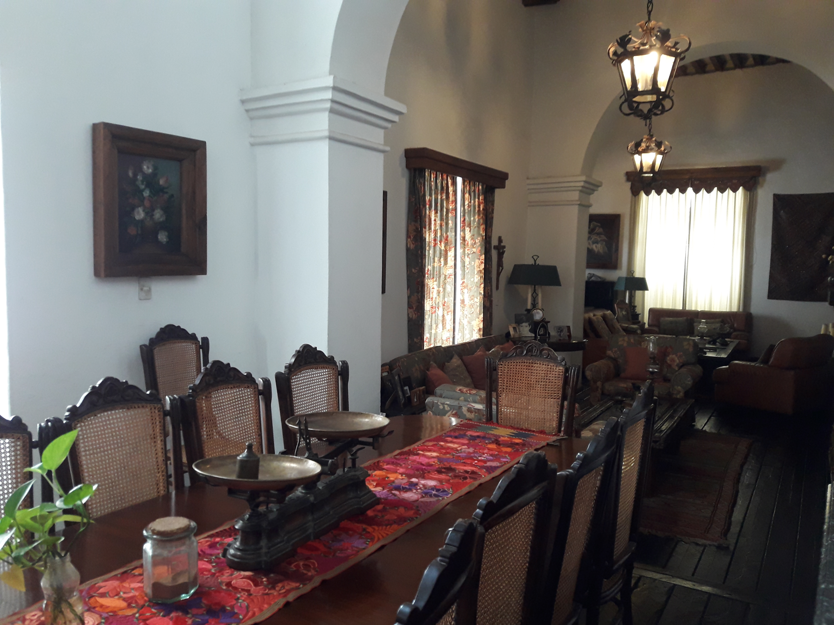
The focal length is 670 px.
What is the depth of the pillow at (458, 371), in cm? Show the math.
Opposite edges: (451, 359), (474, 387)
Real span ~ 29.0 cm
Apparent span = sqrt((474 - 451)**2 + (387 - 359)**2) = 36 px
Distance from the camera = focal length * real span / apparent span = 670 * 29.0 / 36 = 539.7 cm
